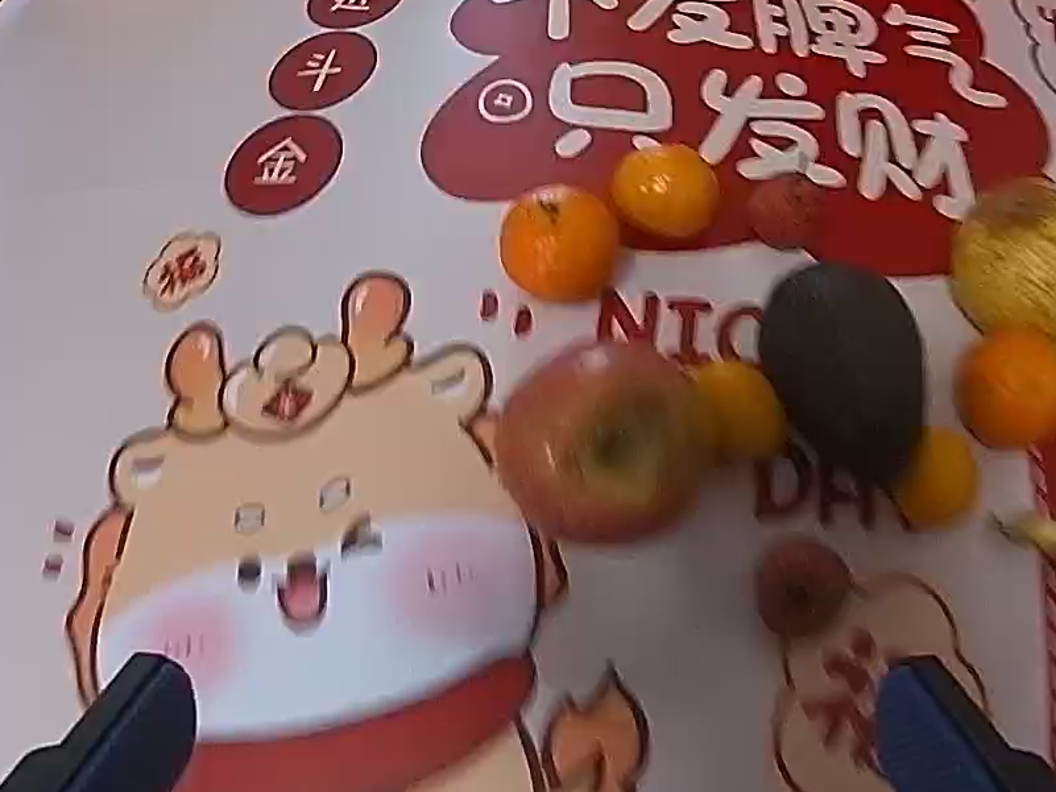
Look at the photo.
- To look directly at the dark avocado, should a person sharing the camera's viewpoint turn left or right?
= right
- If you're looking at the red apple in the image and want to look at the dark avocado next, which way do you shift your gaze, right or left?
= right
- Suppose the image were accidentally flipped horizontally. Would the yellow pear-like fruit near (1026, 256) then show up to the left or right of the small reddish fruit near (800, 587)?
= left
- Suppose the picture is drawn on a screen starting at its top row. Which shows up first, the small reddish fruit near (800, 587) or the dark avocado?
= the dark avocado
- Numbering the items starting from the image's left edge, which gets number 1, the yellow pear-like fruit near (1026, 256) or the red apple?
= the red apple
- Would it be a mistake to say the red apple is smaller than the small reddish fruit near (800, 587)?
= yes
